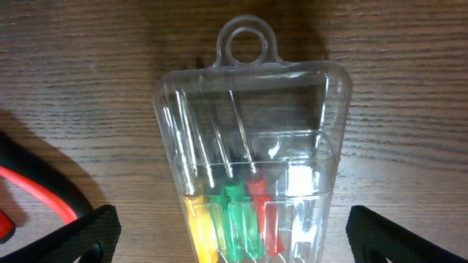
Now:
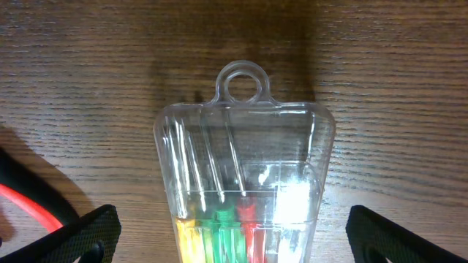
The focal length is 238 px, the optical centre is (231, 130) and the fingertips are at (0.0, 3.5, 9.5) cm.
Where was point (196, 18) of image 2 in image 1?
out of view
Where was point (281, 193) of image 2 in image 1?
[294, 166]
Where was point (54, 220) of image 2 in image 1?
[63, 204]
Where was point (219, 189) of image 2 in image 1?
[226, 161]
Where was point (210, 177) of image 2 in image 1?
[216, 151]
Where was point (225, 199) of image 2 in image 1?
[233, 173]
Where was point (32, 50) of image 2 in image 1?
[19, 22]
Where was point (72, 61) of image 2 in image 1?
[62, 31]
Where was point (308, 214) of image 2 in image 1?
[323, 185]
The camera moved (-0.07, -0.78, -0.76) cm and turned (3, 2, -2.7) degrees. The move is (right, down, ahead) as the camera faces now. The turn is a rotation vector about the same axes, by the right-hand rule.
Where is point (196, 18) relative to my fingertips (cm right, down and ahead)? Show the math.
Match in image 1: out of view, so can't triangulate
Depth by eye ~ 9.2 cm
Right of the camera = (x - centre x) * depth / focal length = (196 - 231) * 9.2 / 238 = -1.4 cm
Down from the camera = (y - centre y) * depth / focal length = (18 - 130) * 9.2 / 238 = -4.3 cm
Offset = (right, down, depth) - fingertips = (-1.4, -4.3, 9.2) - (0.0, 3.5, 9.5) = (-1.4, -7.8, -0.3) cm
Is that point where the fingertips would close? no
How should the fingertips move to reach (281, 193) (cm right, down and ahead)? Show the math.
Match in image 1: (294, 166)
Lens distortion: small
Without the rotation = (294, 166) rotated by (-3, -2, 2.7) degrees = (284, 181)
Disparity in y = 181 - 193 = -12 px
Pixels from centre = 181 - 130 = 51 px
Depth = (focal length * move down - pixels from centre * move ahead) / disparity = (238 * (-0.78) - 51 * (-0.76)) / (-12) = (-185.64 - (-38.76)) / (-12) = -146.88 / (-12) = 12.2 cm
Right of the camera = (x - centre x) * depth / focal length = (281 - 231) * 12.2 / 238 = 2.6 cm
Down from the camera = (y - centre y) * depth / focal length = (193 - 130) * 12.2 / 238 = 3.2 cm
Offset = (right, down, depth) - fingertips = (2.6, 3.2, 12.2) - (0.0, 3.5, 9.5) = (2.6, -0.3, 2.7) cm
Is that point where the fingertips would close? no
